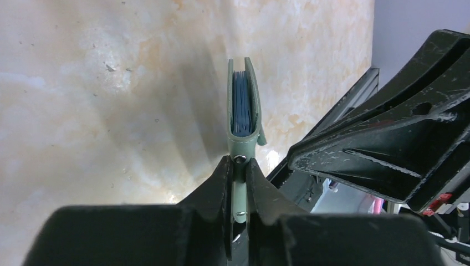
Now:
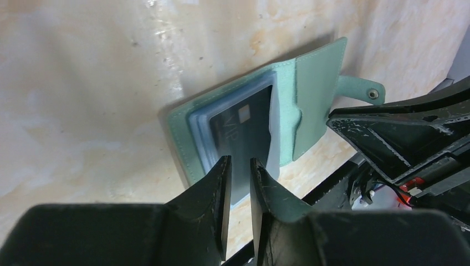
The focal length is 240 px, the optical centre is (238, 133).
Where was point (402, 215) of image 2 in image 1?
on the gripper
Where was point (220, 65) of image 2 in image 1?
[146, 15]
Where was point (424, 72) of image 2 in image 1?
[350, 56]
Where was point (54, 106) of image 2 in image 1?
out of view
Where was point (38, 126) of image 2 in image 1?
out of view
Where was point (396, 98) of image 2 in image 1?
[332, 78]
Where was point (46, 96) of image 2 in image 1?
out of view
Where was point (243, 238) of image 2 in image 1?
hidden
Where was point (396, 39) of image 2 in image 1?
[314, 20]
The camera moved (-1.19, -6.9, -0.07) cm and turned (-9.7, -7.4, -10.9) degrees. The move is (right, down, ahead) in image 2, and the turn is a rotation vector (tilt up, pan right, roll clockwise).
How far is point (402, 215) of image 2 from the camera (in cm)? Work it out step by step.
Same point in image 1: it moves with the camera, so can't triangulate
Depth ≈ 3.3 cm
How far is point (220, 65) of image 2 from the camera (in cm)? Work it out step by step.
Same point in image 1: (146, 15)
Lens distortion: small
With the camera's turn undone = (146, 15) rotated by (9.7, 7.4, 10.9) degrees = (201, -49)
Parallax in y = -49 − 65 = -114 px
Pixels from centre = -49 − 133 = -182 px
Depth = (focal length × move down − pixels from centre × move ahead) / parallax = (240 × (-6.9) − (-182) × (-0.07)) / (-114) = (-1656 − 12.74) / (-114) = -1668.74 / (-114) = 14.6 cm
